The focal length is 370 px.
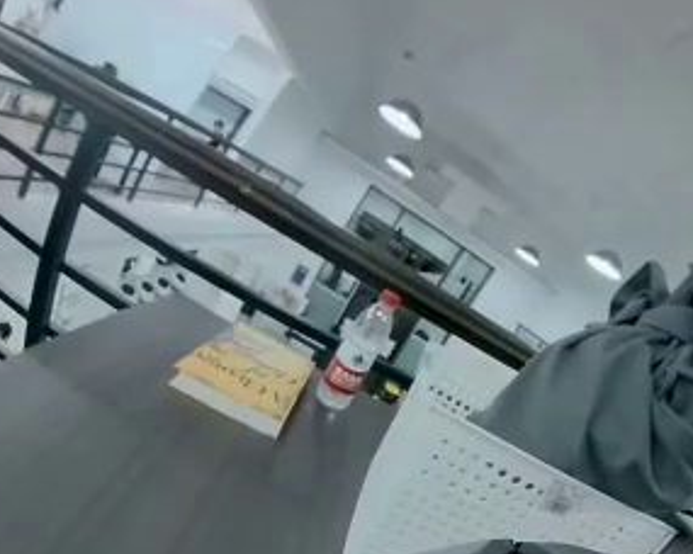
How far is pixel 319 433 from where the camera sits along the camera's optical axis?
55.6cm

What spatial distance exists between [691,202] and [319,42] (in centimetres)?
446.4

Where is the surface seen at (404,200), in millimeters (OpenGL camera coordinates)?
(968, 1366, -6682)

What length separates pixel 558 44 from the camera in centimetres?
294.0

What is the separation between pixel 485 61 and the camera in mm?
3803

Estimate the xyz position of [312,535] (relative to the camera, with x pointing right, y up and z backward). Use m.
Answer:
(-0.057, -0.268, -0.354)

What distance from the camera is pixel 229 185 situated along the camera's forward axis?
2.789 feet

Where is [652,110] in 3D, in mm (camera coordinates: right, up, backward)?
(2596, 1769, -2602)

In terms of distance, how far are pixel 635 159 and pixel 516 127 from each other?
1589 millimetres

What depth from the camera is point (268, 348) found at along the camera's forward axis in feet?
2.250

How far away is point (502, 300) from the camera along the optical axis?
594.2 cm

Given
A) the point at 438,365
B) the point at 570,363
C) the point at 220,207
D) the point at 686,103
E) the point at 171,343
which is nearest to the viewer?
the point at 570,363

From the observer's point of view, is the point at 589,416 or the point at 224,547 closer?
the point at 589,416

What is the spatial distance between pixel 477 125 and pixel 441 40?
137.0 centimetres

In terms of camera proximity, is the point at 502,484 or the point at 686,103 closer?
the point at 502,484

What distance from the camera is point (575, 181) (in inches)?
167.64

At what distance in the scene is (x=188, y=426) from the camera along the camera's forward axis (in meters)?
0.448

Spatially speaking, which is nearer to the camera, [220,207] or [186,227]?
[186,227]

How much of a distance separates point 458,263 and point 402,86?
2941 mm

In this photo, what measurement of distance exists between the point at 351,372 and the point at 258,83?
5408mm

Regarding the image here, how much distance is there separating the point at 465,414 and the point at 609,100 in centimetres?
390.7

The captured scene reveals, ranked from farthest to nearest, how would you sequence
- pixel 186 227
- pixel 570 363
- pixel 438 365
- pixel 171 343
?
pixel 186 227 > pixel 171 343 > pixel 438 365 > pixel 570 363

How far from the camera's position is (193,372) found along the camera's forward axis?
0.509 meters
